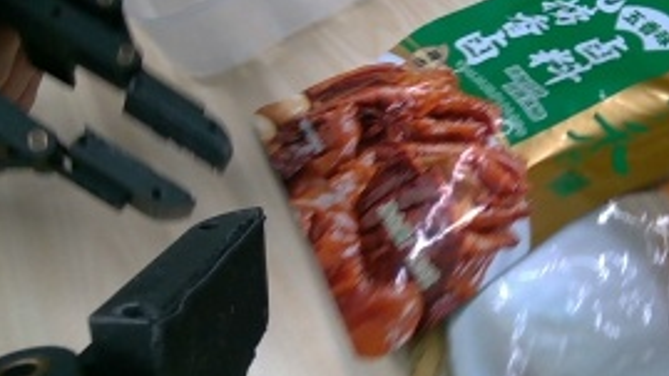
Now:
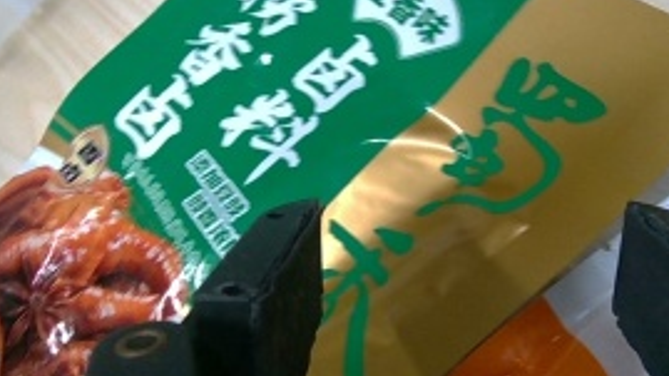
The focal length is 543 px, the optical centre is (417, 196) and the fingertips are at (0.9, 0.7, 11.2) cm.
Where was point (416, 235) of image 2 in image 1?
[653, 124]
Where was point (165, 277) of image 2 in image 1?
[488, 117]
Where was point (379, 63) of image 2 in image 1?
[630, 49]
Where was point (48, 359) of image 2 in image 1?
[394, 147]
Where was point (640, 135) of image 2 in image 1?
out of view
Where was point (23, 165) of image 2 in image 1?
[371, 59]
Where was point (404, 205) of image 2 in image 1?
[642, 114]
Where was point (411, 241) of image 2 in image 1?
[650, 126]
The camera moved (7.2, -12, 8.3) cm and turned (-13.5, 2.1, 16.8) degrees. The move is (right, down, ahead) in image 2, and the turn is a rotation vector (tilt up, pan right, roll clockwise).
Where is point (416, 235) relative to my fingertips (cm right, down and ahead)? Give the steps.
Match in image 1: (653, 124)
Lens distortion: small
Without the rotation = (653, 124) rotated by (13.5, -2.1, -16.8) degrees = (595, -78)
Parallax in y = -78 - 235 = -313 px
Pixels from centre = -78 - 196 = -274 px
Depth = (focal length * move down - pixels from centre * move ahead) / parallax = (543 * (-12) - (-274) * 8.3) / (-313) = (-6516 - (-2274.2)) / (-313) = -4241.8 / (-313) = 13.6 cm
Right of the camera = (x - centre x) * depth / focal length = (416 - 417) * 13.6 / 543 = 0.0 cm
Down from the camera = (y - centre y) * depth / focal length = (235 - 196) * 13.6 / 543 = 1.0 cm
From the fingertips = (right, down, depth) - fingertips = (0.0, 1.0, 13.6) - (0.9, 0.7, 11.2) = (-0.9, 0.3, 2.4) cm
Between the fingers? no
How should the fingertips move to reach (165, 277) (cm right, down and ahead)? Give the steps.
Match in image 1: (488, 117)
Lens distortion: small
Without the rotation = (488, 117) rotated by (13.5, -2.1, -16.8) degrees = (425, -34)
Parallax in y = -34 - 277 = -311 px
Pixels from centre = -34 - 196 = -230 px
Depth = (focal length * move down - pixels from centre * move ahead) / parallax = (543 * (-12) - (-230) * 8.3) / (-311) = (-6516 - (-1909)) / (-311) = -4607 / (-311) = 14.8 cm
Right of the camera = (x - centre x) * depth / focal length = (165 - 417) * 14.8 / 543 = -6.9 cm
Down from the camera = (y - centre y) * depth / focal length = (277 - 196) * 14.8 / 543 = 2.2 cm
From the fingertips = (right, down, depth) - fingertips = (-6.9, 2.2, 14.8) - (0.9, 0.7, 11.2) = (-7.8, 1.5, 3.6) cm
Between the fingers? no
